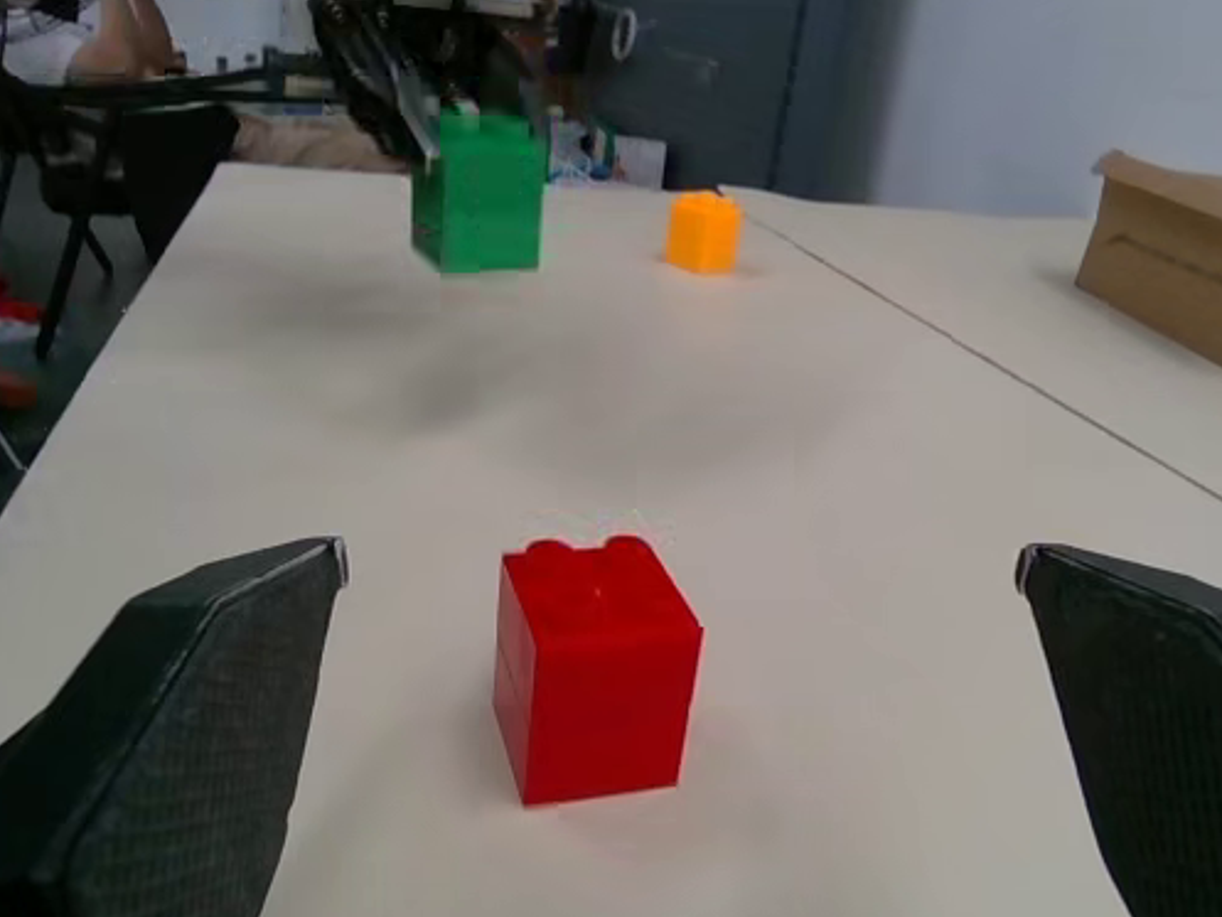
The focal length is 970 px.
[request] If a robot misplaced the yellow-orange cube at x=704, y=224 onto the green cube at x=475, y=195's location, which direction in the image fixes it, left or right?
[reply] right
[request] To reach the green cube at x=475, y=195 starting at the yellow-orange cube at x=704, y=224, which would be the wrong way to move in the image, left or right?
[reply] right
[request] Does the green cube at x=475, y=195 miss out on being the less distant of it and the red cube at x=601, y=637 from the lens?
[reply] yes
